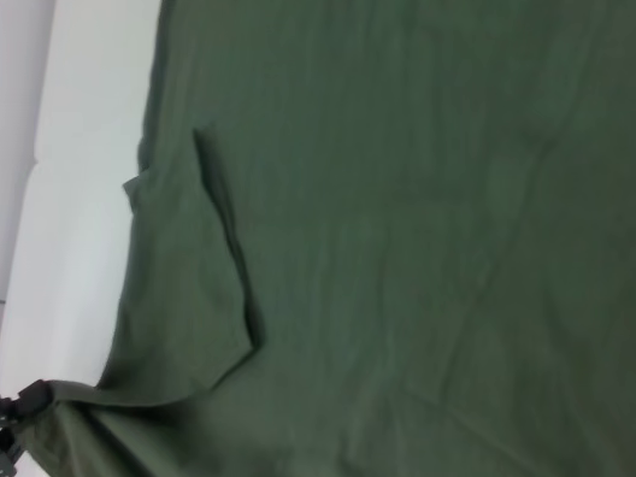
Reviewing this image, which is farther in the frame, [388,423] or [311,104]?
[311,104]

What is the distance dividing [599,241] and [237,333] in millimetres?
232

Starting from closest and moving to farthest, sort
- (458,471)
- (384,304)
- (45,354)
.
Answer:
1. (458,471)
2. (384,304)
3. (45,354)

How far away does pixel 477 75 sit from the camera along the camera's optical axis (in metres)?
0.32

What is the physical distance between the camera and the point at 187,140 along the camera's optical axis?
53.0 centimetres

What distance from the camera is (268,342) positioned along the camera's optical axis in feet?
1.34

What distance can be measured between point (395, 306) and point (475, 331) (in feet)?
0.16

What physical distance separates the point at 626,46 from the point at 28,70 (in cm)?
80.3

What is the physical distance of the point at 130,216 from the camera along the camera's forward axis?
60.4 cm

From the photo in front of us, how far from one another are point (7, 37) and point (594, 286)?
32.63 inches

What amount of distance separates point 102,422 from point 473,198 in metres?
0.33

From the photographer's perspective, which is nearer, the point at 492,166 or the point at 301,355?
the point at 492,166

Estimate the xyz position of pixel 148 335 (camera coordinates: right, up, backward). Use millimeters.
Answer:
(-117, -67, -516)

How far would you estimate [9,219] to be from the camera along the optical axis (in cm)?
87.3

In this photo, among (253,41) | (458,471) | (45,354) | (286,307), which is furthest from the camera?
(45,354)

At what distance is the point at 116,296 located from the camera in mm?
598

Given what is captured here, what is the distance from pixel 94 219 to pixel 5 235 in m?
0.26

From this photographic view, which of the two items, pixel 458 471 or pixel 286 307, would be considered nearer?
pixel 458 471

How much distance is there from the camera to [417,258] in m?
0.33

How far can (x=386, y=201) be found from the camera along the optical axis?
0.35 metres

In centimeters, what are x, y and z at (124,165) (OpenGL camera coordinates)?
(-16.6, 6.3, -63.6)

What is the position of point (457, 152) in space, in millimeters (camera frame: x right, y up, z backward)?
(62, 38, -321)

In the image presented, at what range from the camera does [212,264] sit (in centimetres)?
46.8
